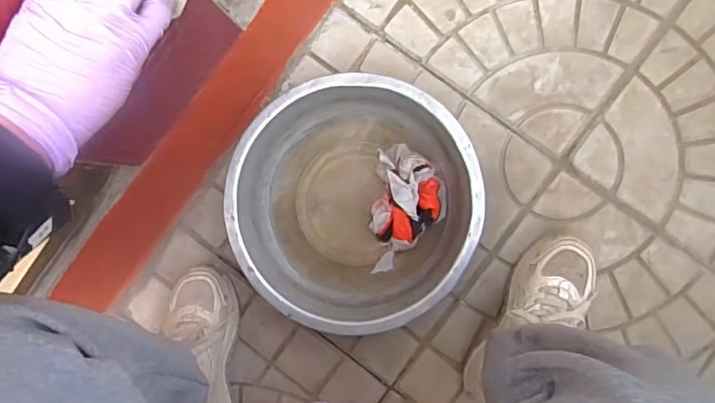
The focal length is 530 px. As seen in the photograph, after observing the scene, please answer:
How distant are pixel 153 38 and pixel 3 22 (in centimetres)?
8.6

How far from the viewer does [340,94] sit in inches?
27.89

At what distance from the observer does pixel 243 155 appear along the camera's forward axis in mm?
696

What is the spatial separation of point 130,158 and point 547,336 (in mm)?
476

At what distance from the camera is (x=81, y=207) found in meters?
0.614

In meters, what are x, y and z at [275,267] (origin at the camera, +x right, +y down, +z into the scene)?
(-0.113, 0.090, 0.734)

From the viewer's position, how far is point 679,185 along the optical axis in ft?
2.431

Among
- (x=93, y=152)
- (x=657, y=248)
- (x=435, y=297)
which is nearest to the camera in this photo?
(x=93, y=152)

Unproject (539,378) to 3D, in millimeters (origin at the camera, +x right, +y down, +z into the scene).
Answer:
(143, 139, 420)

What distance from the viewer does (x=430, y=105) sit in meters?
0.675

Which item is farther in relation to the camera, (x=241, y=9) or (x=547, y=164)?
(x=547, y=164)

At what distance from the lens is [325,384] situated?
78.6cm

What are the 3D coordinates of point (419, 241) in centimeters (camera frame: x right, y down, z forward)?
(8.8, 5.7, 75.7)

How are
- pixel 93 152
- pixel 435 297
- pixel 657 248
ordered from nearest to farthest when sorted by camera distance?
pixel 93 152 < pixel 435 297 < pixel 657 248

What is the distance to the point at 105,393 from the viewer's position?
1.339 ft

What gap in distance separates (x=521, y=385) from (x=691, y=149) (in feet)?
1.673

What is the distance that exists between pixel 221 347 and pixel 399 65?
475 mm

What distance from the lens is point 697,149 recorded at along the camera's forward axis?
747mm

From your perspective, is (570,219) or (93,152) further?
(570,219)

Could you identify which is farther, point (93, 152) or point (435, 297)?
point (435, 297)

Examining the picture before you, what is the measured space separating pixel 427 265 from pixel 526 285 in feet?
0.437

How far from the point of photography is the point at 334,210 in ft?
2.571

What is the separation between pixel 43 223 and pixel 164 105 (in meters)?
0.276
